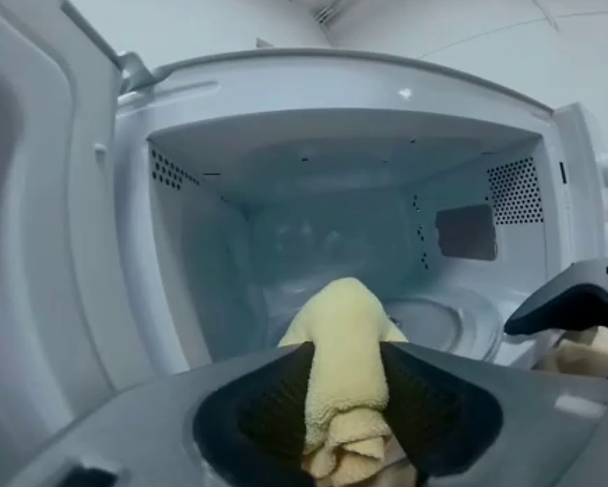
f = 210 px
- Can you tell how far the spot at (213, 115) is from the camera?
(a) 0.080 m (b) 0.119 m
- (a) 0.080 m
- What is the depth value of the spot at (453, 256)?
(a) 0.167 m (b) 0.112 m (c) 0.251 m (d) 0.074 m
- (c) 0.251 m
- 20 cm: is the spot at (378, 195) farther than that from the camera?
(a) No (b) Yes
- (b) Yes
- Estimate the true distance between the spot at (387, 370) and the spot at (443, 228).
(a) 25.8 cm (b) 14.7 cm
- (a) 25.8 cm
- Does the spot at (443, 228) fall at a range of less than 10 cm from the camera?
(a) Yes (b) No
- (b) No
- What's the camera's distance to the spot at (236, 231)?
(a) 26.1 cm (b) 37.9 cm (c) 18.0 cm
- (a) 26.1 cm
